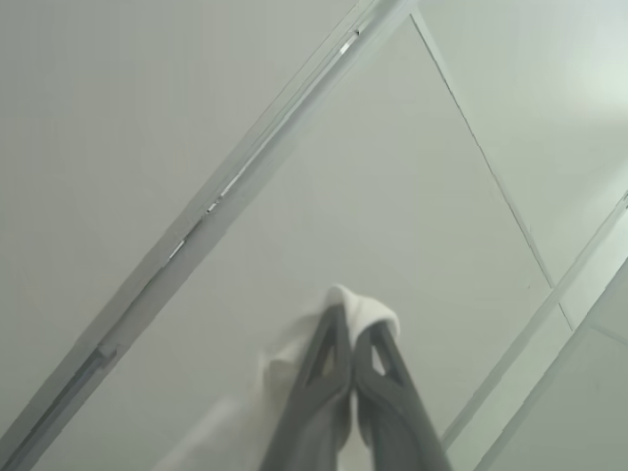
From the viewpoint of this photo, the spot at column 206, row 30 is 620 millimetres away.
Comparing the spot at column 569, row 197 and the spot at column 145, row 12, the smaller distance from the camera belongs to the spot at column 145, row 12.
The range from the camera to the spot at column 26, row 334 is 607 millimetres.
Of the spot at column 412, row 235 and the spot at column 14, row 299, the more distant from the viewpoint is the spot at column 412, row 235.
